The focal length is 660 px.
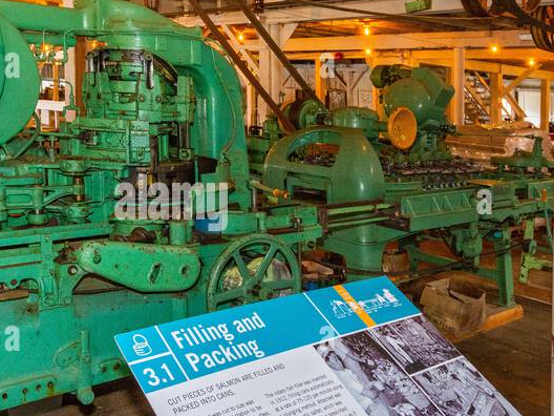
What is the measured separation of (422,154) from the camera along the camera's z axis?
21.3ft

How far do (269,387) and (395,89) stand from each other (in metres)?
5.26

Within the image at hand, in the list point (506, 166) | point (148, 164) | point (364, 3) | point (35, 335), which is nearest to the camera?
point (35, 335)

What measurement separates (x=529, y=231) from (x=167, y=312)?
12.5 feet

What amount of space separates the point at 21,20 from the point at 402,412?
2.33 meters

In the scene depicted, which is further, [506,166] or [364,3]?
[364,3]

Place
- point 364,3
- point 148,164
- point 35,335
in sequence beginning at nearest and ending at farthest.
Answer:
point 35,335
point 148,164
point 364,3

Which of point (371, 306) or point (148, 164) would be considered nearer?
point (371, 306)

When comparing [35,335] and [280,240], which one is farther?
[280,240]

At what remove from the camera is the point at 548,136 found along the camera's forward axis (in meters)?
12.1

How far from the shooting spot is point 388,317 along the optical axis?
6.22 feet

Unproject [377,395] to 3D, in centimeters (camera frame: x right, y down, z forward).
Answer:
(23, 45, 163)

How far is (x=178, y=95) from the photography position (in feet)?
10.4

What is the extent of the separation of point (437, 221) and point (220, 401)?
383 centimetres

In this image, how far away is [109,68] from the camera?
9.68ft

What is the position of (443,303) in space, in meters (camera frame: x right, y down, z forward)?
(1.26, 0.76, 5.42)

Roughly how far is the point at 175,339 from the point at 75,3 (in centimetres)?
237

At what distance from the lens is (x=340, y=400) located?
1546 mm

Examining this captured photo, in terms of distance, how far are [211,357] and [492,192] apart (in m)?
4.50

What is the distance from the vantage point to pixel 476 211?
5.42 meters

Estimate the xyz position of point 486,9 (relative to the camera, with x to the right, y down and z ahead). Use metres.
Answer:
(1.91, -1.84, 6.80)

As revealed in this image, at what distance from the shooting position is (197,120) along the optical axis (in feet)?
11.3

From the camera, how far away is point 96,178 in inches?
118
